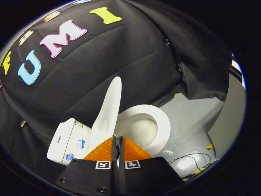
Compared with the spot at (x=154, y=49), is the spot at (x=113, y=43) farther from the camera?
No
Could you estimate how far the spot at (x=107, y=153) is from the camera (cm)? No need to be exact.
Maybe 9 centimeters.
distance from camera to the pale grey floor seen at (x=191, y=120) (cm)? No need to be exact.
I'd estimate 67 centimeters.
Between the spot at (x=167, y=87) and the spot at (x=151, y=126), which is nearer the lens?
The spot at (x=151, y=126) is nearer.
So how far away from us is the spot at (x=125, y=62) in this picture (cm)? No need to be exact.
Roughly 66 centimeters from the viewpoint.
